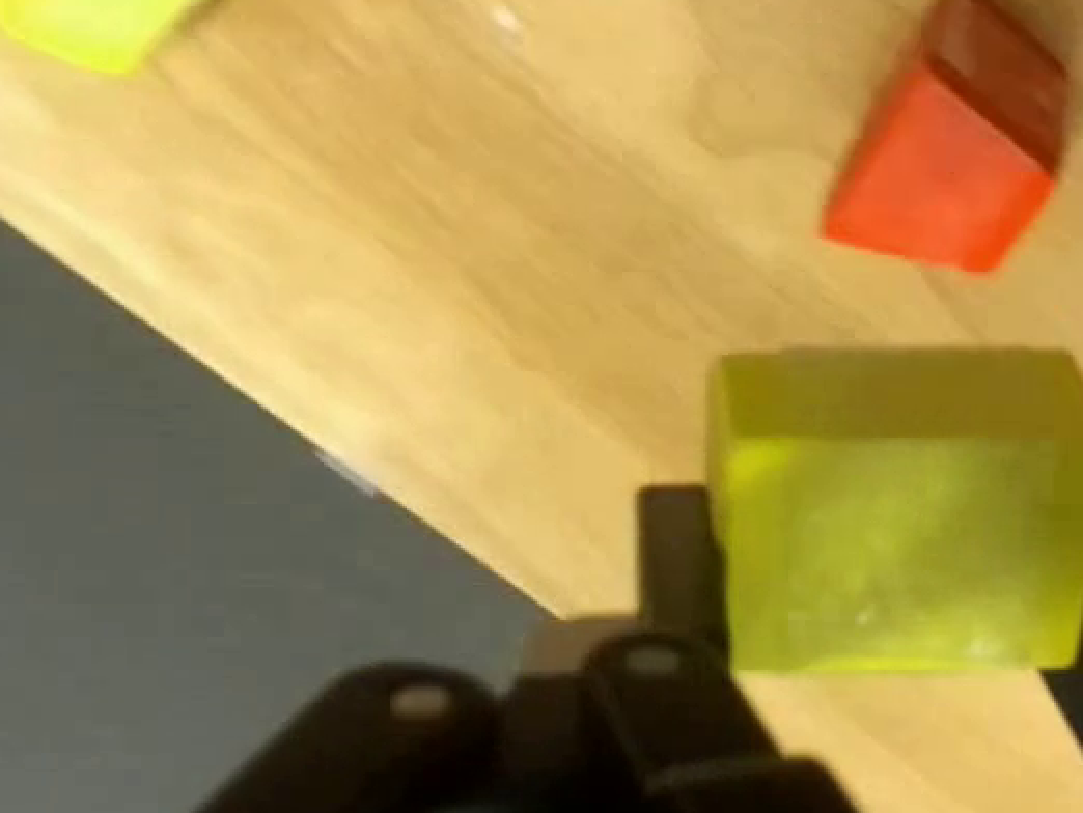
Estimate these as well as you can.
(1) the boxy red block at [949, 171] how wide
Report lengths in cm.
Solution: That'd be about 3.4 centimetres.
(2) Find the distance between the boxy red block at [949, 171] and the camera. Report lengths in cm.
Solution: Roughly 26.8 centimetres from the viewpoint.
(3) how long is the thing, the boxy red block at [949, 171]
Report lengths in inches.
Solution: That's around 1.9 inches.
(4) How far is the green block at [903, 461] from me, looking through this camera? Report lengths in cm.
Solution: About 14.7 centimetres from the camera.
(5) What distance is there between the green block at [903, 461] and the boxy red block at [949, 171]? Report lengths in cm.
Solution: I get 13.5 centimetres.
